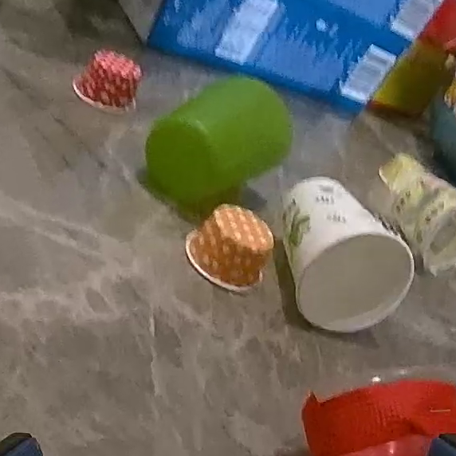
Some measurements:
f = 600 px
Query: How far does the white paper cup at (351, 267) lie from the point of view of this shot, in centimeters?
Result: About 32.8 cm.
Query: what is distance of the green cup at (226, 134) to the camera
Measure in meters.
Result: About 0.351 m from the camera.
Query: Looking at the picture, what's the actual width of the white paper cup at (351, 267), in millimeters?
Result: roughly 90 mm
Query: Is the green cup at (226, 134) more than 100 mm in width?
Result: No.
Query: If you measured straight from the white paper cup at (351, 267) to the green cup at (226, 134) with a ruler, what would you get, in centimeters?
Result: roughly 11.0 cm
